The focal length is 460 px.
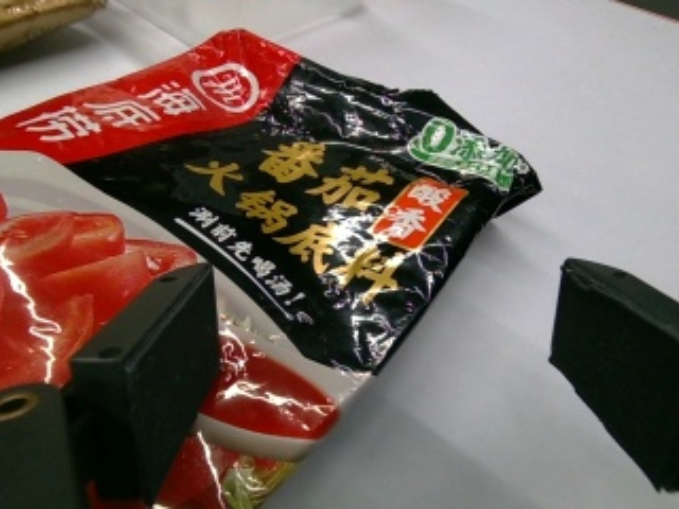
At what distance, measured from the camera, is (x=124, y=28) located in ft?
0.841

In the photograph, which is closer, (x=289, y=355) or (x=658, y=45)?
(x=289, y=355)

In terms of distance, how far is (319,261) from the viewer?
0.421 ft

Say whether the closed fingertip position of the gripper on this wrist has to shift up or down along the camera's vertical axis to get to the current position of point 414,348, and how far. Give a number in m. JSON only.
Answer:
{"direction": "down", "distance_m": 0.023}

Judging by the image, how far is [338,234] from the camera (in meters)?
0.136

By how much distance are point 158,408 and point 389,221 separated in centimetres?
8.8

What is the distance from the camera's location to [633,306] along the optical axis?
0.242ft

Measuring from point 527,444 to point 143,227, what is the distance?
0.120 meters

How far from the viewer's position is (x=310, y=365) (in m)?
0.106

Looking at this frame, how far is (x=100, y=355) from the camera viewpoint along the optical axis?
0.200ft

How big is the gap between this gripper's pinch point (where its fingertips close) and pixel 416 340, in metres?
0.043

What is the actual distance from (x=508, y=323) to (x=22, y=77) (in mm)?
242

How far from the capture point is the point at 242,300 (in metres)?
0.115

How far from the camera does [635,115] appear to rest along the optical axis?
0.251 m

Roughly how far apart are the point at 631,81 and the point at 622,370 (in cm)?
26.9

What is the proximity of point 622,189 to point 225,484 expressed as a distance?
20.7 centimetres

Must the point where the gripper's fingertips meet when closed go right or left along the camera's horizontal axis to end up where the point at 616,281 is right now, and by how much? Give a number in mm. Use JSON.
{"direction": "right", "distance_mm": 40}

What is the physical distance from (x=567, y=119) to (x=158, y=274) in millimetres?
222

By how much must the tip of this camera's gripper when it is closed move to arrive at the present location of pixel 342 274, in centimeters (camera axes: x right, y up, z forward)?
(-1.0, 0.1, 1.3)

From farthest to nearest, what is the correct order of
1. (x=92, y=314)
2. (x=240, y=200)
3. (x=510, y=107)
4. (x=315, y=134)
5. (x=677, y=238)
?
(x=510, y=107) → (x=677, y=238) → (x=315, y=134) → (x=240, y=200) → (x=92, y=314)

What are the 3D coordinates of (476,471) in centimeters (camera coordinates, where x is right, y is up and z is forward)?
(3.7, -5.9, 12.3)

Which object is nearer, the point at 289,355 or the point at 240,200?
the point at 289,355

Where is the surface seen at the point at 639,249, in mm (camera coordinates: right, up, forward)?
(122, 2, 185)

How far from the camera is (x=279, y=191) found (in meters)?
0.149

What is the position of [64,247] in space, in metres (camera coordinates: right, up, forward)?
(-0.063, 0.002, 0.107)

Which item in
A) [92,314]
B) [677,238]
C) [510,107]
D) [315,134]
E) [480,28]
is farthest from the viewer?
[480,28]

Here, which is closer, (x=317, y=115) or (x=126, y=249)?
(x=126, y=249)
